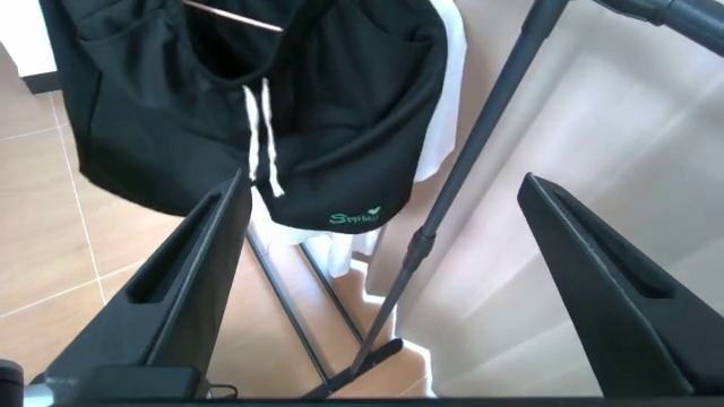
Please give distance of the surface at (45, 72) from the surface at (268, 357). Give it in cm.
133.9 centimeters

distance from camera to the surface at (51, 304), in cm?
105.5 centimeters

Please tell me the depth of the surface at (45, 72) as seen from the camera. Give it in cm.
134.5 centimeters

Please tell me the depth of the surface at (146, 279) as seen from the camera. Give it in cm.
10.0 centimeters

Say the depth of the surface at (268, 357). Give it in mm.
1167 millimeters

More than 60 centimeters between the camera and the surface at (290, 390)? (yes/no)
yes

